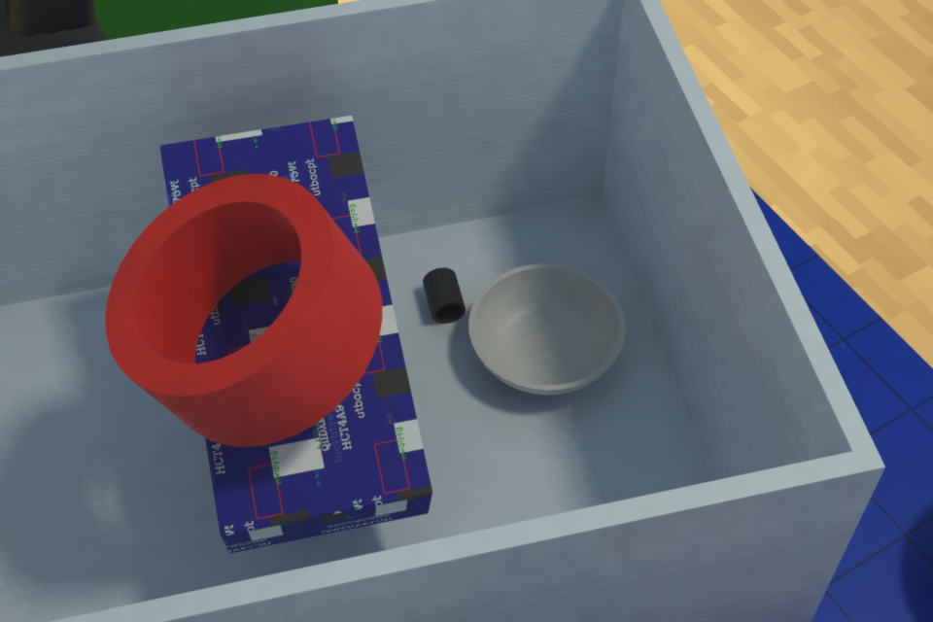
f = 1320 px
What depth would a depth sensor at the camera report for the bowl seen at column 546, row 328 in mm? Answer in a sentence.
The bowl seen at column 546, row 328 has a depth from the camera of 721 millimetres.
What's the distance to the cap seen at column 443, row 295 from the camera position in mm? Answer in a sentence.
Measured from the camera, the cap seen at column 443, row 295 is 717 millimetres away.
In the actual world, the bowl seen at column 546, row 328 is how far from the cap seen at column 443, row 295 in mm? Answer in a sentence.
The bowl seen at column 546, row 328 and the cap seen at column 443, row 295 are 59 millimetres apart.
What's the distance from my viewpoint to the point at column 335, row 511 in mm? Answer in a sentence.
From the viewpoint of this photo, the point at column 335, row 511 is 568 millimetres away.
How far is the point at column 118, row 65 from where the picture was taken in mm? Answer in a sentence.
The point at column 118, row 65 lies at roughly 626 millimetres from the camera.
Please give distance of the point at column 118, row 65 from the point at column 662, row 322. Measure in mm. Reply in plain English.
Straight-line distance, the point at column 118, row 65 to the point at column 662, row 322: 307 millimetres.
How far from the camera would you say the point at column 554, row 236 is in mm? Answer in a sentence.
The point at column 554, row 236 lies at roughly 766 millimetres from the camera.
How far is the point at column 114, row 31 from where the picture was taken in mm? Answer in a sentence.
Along the camera's viewing axis, the point at column 114, row 31 is 1210 millimetres out.
